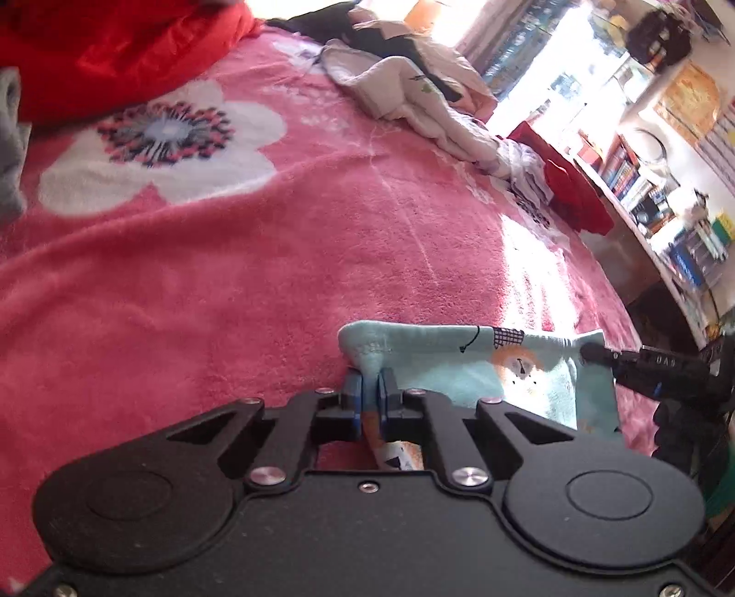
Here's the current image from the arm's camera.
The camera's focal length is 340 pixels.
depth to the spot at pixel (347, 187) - 27.7 centimetres
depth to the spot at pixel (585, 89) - 129.2 centimetres
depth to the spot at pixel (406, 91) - 44.9 centimetres
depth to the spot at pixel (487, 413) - 8.5 centimetres
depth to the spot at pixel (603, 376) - 28.7 centimetres
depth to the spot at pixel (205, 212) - 18.0 centimetres
